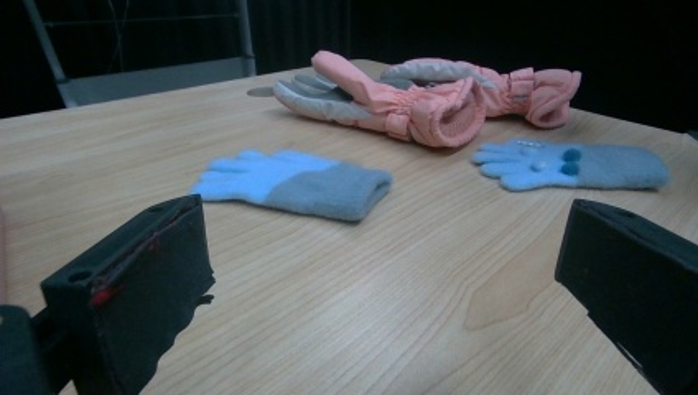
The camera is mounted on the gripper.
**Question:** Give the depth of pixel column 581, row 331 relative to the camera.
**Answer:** 158 mm

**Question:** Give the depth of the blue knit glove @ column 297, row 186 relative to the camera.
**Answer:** 240 mm

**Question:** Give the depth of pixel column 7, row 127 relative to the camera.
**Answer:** 358 mm

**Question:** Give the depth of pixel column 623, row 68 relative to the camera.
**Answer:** 532 mm

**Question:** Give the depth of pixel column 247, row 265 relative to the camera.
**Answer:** 191 mm

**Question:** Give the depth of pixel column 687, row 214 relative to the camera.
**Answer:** 237 mm

